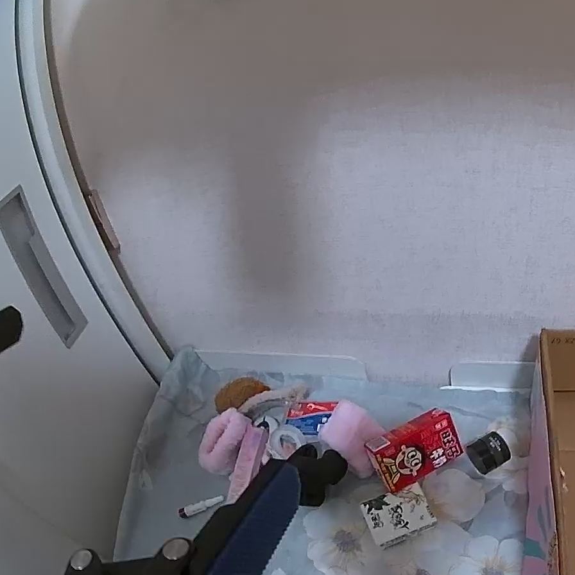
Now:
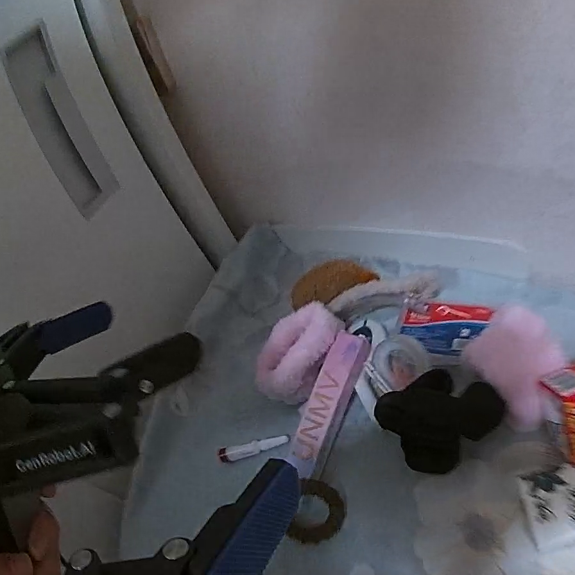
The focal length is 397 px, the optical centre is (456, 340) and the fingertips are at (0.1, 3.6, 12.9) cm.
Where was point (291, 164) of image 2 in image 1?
[204, 306]
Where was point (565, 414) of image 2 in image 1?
[378, 462]
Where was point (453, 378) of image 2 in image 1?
[316, 449]
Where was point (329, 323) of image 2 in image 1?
[241, 420]
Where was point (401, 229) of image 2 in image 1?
[282, 352]
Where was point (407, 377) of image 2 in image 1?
[291, 451]
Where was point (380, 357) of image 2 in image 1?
[275, 440]
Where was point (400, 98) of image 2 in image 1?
[270, 271]
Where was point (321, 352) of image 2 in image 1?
[239, 440]
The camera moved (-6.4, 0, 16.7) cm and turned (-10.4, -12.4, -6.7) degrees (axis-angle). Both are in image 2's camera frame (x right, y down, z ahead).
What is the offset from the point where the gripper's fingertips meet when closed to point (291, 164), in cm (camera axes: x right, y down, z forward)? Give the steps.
In image 1: (204, 306)
Lens distortion: too large to triangulate
Depth by eye: about 27.7 cm
Right of the camera: about -13.4 cm
Down from the camera: about -14.2 cm
From the fingertips = (right, down, depth) - fingertips = (-13.4, -14.2, 27.7) - (0.1, 3.6, 12.9) = (-13.5, -17.8, 14.8) cm
Would the fingertips close on that exact spot? no
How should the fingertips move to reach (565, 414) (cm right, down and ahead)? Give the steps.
In image 1: (378, 462)
Lens distortion: too large to triangulate
Depth by eye: about 22.7 cm
Right of the camera: about 6.4 cm
Down from the camera: about 4.4 cm
From the fingertips = (right, down, depth) - fingertips = (6.4, 4.4, 22.7) - (0.1, 3.6, 12.9) = (6.3, 0.8, 9.8) cm
Would the fingertips close on that exact spot? no
